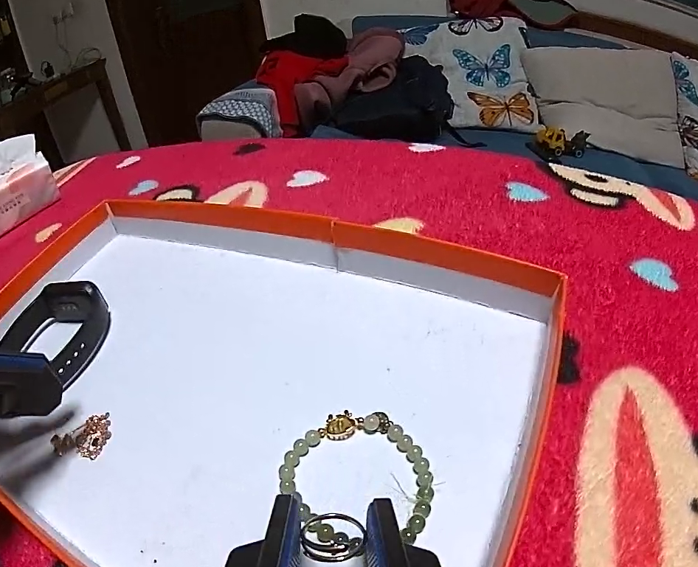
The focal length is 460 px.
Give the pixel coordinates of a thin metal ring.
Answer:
(331,534)

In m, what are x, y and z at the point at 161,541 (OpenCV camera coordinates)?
(-0.068, 0.090, 0.133)

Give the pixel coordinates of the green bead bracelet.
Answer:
(361, 461)

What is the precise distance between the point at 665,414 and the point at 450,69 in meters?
1.55

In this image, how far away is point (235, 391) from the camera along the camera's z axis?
18.6 cm

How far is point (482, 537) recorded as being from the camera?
12.8cm

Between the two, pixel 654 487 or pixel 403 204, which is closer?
pixel 654 487

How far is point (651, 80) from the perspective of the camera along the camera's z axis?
124.3 cm

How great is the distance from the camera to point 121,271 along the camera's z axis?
0.27 metres

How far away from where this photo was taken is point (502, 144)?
1.30 meters

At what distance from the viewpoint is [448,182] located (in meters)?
0.33

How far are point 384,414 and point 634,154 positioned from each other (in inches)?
61.11

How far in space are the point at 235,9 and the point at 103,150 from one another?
1236 mm

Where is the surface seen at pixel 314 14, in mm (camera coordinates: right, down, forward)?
(-130, -1202, 1740)

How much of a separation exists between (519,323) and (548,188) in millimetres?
162

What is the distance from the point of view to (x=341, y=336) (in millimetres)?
207

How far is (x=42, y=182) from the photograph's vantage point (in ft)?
1.34

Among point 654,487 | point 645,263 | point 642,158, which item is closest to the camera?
point 654,487

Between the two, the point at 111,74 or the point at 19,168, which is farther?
the point at 111,74
